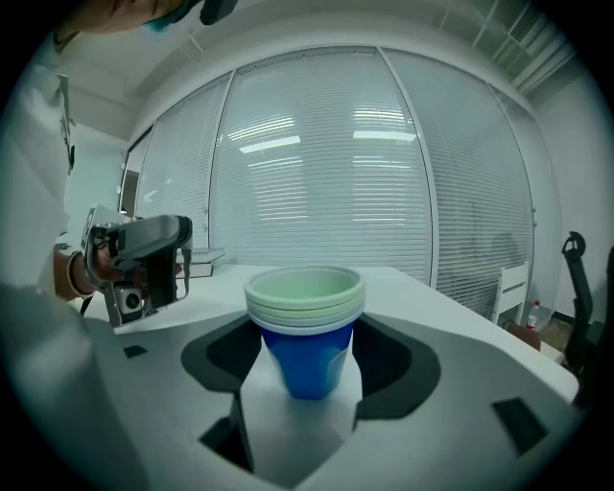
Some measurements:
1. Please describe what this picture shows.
A fisheye view shows a stack of nested cups held at a gripper above a white table, with a person holding a similar device at the left and glass partitions with blinds in the background.
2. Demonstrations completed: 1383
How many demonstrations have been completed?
A total of 1383 demonstrations have been completed.
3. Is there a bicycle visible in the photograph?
No, there is not.
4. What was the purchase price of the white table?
The photograph cannot show that.
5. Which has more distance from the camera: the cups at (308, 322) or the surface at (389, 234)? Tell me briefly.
It would be the surface at (389, 234).
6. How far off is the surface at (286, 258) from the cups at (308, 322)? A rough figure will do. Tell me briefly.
Roughly 580 millimeters.
